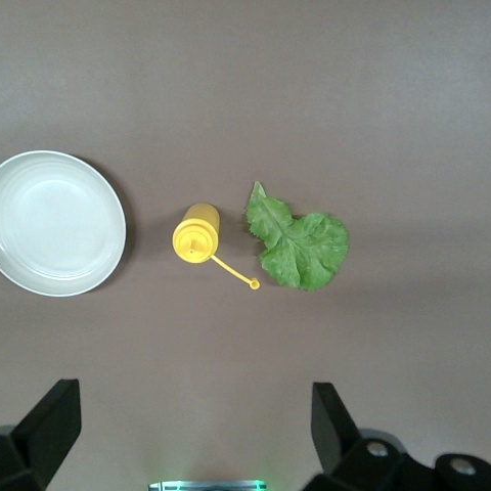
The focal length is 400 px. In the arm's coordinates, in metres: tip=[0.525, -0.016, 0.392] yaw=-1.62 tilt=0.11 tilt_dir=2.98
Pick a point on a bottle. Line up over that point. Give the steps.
Bottle: at (196, 234)
Where the gripper would land: (215, 251)
Offset right in the image ≈ -0.018 m
Offset up in the image ≈ 0.019 m
Image right, in the arm's axes = (cos(yaw), sin(yaw)) = (cos(-1.62), sin(-1.62)) = (-0.049, -0.999)
Image up, in the arm's axes = (-sin(yaw), cos(yaw)) = (0.999, -0.049)
Move = offset right × image right + offset up × image up = -0.018 × (-0.049, -0.999) + 0.019 × (0.999, -0.049) = (0.020, 0.017) m
Target = tip + move = (0.525, -0.016) + (0.020, 0.017) = (0.545, 0.001) m
Distance to move = √(0.020² + 0.017²) = 0.026 m
Already lined up (within 0.02 m)? 0.026 ≥ 0.02, so no
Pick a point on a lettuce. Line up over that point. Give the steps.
Lettuce: at (298, 240)
Where the gripper would land: (215, 251)
Offset right in the image ≈ 0.108 m
Offset up in the image ≈ -0.017 m, after correcting for the viewing angle (in raw pixels, the point is above the landing spot)
Image right, in the arm's axes = (cos(yaw), sin(yaw)) = (cos(-1.62), sin(-1.62)) = (-0.049, -0.999)
Image up, in the arm's axes = (-sin(yaw), cos(yaw)) = (0.999, -0.049)
Move = offset right × image right + offset up × image up = 0.108 × (-0.049, -0.999) + (-0.017) × (0.999, -0.049) = (-0.022, -0.107) m
Target = tip + move = (0.525, -0.016) + (-0.022, -0.107) = (0.503, -0.123) m
Distance to move = √((-0.022)² + (-0.107)²) = 0.109 m
Already lined up (within 0.02 m)? 0.109 ≥ 0.02, so no
